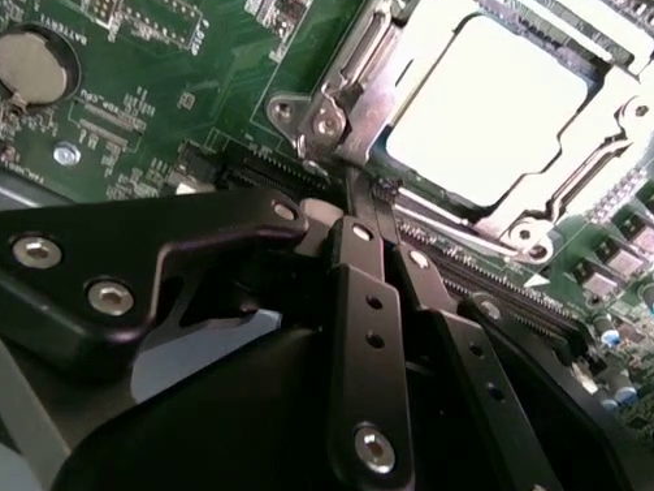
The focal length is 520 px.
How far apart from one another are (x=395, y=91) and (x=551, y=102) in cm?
4.1

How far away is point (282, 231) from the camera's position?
4.12 inches

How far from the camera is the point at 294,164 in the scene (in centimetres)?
15.6

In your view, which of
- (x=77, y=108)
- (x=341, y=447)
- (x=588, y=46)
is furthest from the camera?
(x=77, y=108)

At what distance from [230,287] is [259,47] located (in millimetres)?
69

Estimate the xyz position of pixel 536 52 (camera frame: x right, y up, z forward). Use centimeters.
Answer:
(5.2, 4.8, 12.5)

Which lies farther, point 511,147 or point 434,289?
point 511,147

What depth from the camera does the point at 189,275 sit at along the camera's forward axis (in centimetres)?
9.2

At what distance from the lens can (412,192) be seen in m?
0.157

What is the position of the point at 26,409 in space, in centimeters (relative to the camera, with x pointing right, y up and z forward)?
(-3.8, -2.1, 6.5)

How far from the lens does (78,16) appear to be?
5.27 inches

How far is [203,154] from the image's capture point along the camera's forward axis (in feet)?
0.454

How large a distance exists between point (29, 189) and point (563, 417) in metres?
0.162

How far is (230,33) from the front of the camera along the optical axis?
0.442 ft

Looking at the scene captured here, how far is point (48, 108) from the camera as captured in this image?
0.149 metres

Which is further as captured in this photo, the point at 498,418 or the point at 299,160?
the point at 299,160

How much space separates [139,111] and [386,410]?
118 millimetres

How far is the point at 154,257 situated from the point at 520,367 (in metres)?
0.073

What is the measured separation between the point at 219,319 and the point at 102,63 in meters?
0.084

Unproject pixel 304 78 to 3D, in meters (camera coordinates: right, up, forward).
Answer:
(-0.006, 0.046, 0.141)

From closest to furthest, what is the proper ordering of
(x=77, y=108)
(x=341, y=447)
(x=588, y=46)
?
(x=341, y=447), (x=588, y=46), (x=77, y=108)

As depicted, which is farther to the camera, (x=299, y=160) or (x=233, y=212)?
(x=299, y=160)

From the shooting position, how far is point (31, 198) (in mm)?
162
